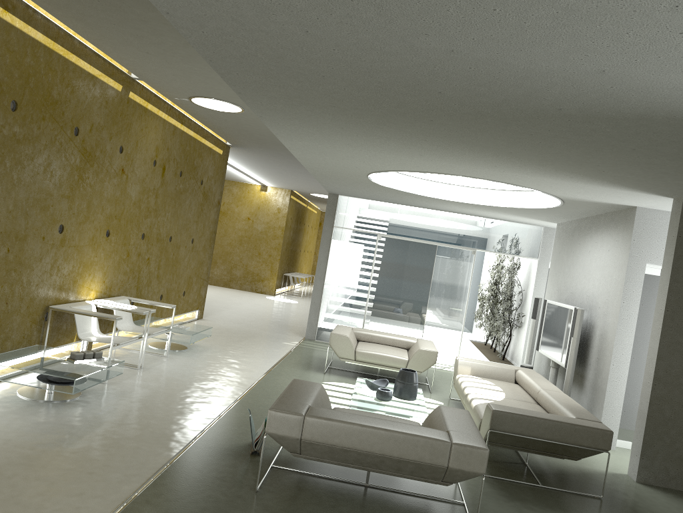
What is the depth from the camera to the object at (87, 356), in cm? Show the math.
Opposite edges: (68, 357), (102, 357)
Actual size across the line of sight ≈ 31.6 cm
Size in pixels = 102 - 68 = 34 px
Focal length ≈ 590 px
Distance from the camera = focal length × actual size / size in pixels = 590 × 31.6 / 34 = 548.4 cm
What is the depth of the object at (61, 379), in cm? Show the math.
Opposite edges: (46, 377), (73, 382)
Actual size across the line of sight ≈ 24.2 cm
Size in pixels = √((73 - 46)² + (382 - 377)²) = 27 px
Distance from the camera = focal length × actual size / size in pixels = 590 × 24.2 / 27 = 528.8 cm
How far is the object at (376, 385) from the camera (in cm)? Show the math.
Opposite edges: (366, 383), (388, 383)
Actual size across the line of sight ≈ 25.5 cm
Size in pixels = 388 - 366 = 22 px
Distance from the camera = focal length × actual size / size in pixels = 590 × 25.5 / 22 = 683.9 cm
